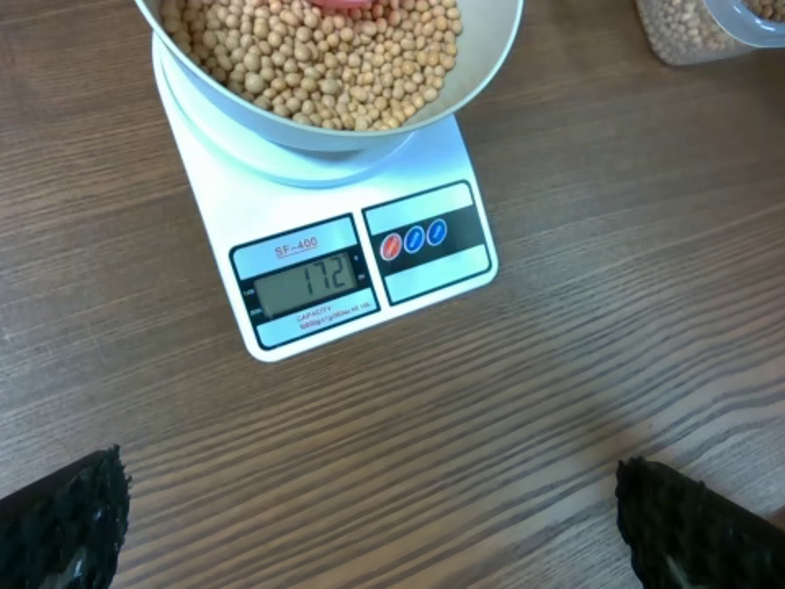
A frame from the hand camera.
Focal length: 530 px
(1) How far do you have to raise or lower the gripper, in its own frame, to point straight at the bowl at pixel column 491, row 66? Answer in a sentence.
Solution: For the arm to point straight at the bowl at pixel column 491, row 66, its up/down shift in the gripper's frame is 6.1 cm up.
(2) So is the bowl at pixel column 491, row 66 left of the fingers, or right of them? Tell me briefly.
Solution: Right, I think.
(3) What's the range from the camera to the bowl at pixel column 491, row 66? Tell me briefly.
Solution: Somewhere near 22.6 cm.
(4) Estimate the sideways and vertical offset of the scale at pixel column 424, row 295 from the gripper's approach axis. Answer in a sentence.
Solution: The alignment correction needed for the scale at pixel column 424, row 295 in the gripper's own frame is 2.1 cm to the right and 6.0 cm down.
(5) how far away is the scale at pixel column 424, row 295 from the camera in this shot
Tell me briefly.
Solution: 30.1 cm from the camera.
